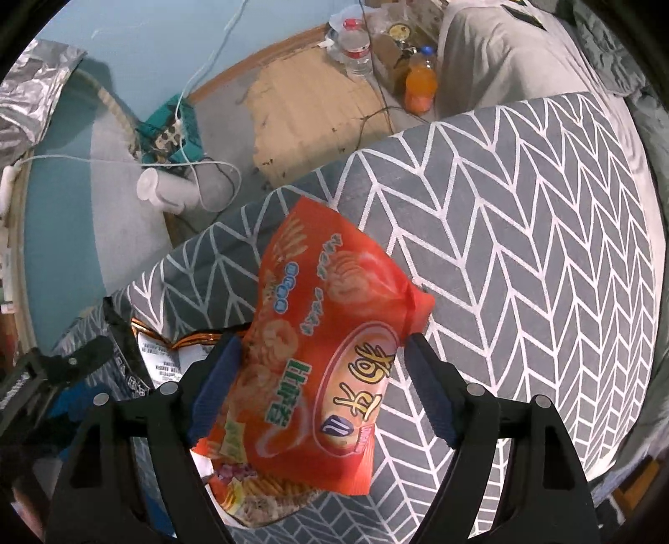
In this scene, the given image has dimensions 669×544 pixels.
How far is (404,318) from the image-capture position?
11.1cm

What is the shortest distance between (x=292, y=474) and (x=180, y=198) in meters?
0.96

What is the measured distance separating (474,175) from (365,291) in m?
0.10

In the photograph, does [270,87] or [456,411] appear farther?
[270,87]

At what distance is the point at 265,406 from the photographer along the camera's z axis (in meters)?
0.10

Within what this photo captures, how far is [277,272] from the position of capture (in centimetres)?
11.3

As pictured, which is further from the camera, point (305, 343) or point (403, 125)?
point (403, 125)

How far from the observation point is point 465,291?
130mm

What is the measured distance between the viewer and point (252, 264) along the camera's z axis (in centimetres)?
15.4

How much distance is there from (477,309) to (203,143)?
1156 millimetres

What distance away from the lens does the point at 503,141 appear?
12.0cm

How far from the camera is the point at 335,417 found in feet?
0.34

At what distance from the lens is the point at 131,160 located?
0.79m

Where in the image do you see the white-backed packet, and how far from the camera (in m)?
(163, 356), 0.113 m

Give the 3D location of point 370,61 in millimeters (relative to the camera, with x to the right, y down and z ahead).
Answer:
(164, -734, 677)

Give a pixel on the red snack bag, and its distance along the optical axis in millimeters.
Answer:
(326, 356), 106 millimeters

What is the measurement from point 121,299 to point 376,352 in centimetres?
22.0

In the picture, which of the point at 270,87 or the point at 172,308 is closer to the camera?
the point at 172,308

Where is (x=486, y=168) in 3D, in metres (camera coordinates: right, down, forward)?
(0.098, -0.062, 0.124)
